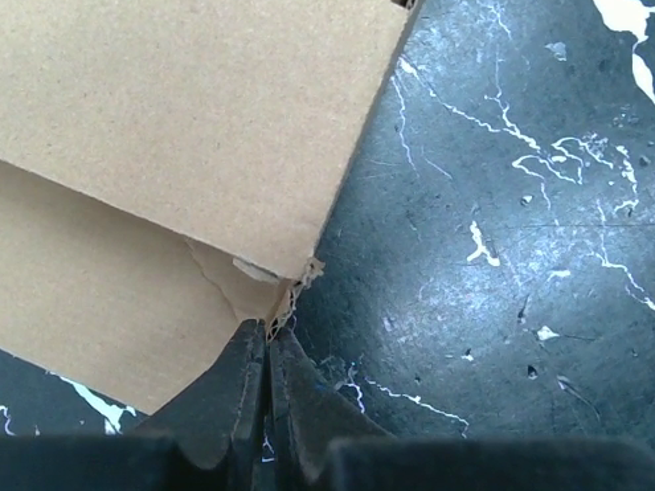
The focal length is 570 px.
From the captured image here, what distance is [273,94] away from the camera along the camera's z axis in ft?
0.39

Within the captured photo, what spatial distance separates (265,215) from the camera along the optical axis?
0.12m

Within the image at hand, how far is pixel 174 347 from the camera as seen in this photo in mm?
175

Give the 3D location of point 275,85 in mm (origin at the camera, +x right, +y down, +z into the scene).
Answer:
(-11, -33, 119)

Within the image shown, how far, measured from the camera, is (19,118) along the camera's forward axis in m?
0.12

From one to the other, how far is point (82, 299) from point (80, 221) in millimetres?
25

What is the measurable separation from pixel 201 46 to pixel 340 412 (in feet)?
0.26

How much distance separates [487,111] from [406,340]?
7.6 cm

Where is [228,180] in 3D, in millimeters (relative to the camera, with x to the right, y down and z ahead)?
(-21, -14, 120)

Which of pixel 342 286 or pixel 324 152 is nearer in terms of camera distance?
pixel 324 152

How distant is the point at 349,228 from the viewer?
186 mm

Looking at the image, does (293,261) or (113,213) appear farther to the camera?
(113,213)

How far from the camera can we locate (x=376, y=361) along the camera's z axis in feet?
0.62

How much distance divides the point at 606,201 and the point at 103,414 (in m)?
0.18

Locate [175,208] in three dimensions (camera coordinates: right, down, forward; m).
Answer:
(-0.032, -0.008, 0.120)

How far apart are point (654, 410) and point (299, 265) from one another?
0.453ft

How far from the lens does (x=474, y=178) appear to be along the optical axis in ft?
0.61

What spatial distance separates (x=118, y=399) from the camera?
176 mm

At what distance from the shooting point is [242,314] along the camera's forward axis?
174 mm

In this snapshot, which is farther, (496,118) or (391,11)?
(496,118)

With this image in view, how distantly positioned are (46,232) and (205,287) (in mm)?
54
